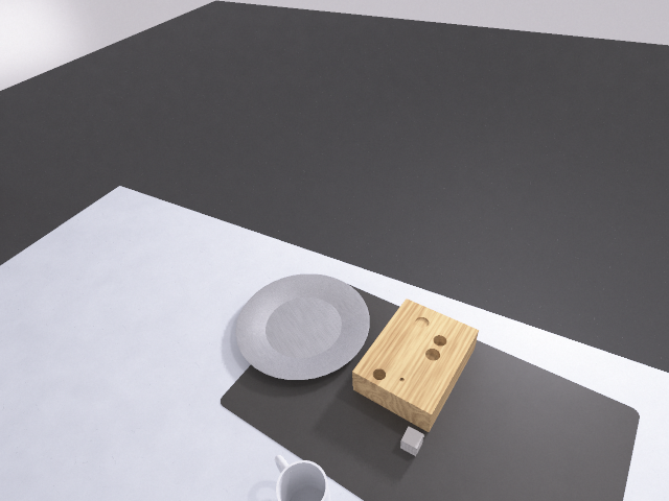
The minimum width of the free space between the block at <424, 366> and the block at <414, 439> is 0.7 inches.
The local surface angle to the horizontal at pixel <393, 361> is 0 deg.
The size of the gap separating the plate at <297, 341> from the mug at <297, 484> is 5.9 inches.
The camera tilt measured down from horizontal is 42 deg.
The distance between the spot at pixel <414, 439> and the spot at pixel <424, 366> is 4.6 inches.
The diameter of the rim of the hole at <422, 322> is 1.0 inches.
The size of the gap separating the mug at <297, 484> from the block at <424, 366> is 6.4 inches.
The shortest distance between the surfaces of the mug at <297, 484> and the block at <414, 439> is 5.2 inches.
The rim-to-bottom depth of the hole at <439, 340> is 0.8 inches.
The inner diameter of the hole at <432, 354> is 1.0 inches.
